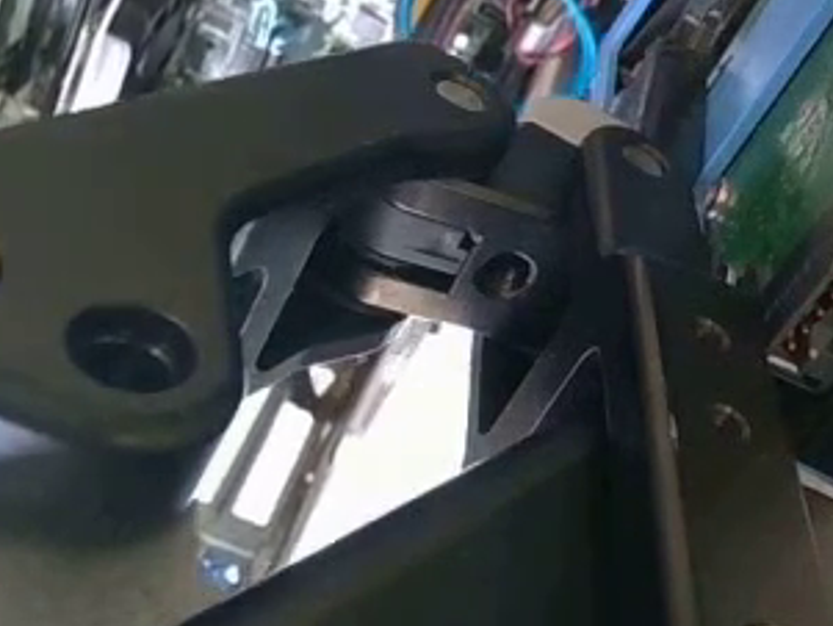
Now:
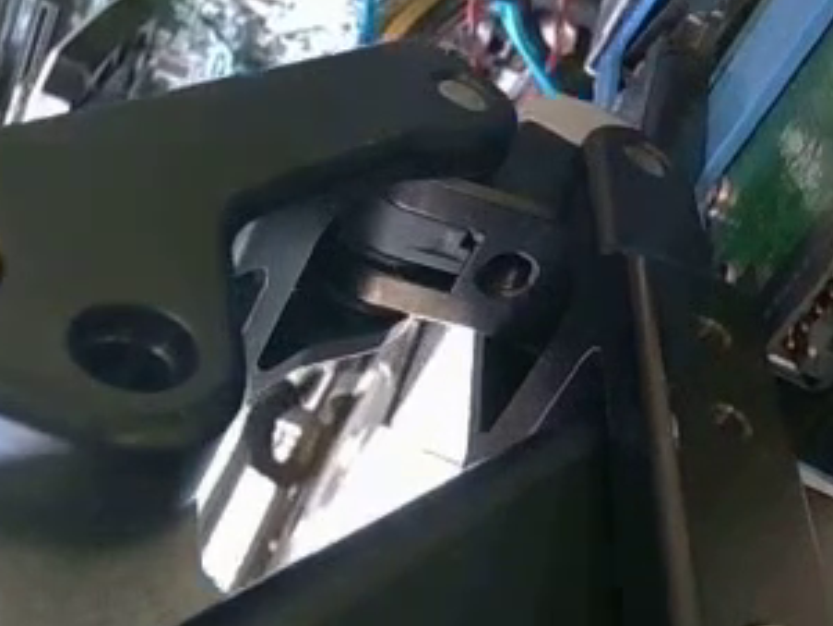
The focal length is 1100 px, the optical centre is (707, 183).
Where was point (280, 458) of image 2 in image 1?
[318, 392]
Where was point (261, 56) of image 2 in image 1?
[301, 10]
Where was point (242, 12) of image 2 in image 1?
out of view
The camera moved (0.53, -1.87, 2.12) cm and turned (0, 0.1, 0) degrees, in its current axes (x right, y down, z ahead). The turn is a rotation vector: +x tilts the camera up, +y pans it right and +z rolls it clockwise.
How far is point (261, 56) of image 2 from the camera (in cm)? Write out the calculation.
In image 1: (301, 10)
Lens distortion: small
Corrected for the turn = (301, 10) rotated by (0, -0.1, 0) degrees = (299, 10)
Parallax in y = 10 − 56 = -46 px
Pixels from centre = 10 − 183 = -173 px
Depth = (focal length × move down − pixels from centre × move ahead) / parallax = (1100 × (-1.87) − (-173) × 2.12) / (-46) = (-2057 − (-366.76)) / (-46) = -1690.24 / (-46) = 36.7 cm
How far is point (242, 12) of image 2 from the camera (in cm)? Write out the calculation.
In image 1: out of view, so can't triangulate
Depth ≈ 36.0 cm
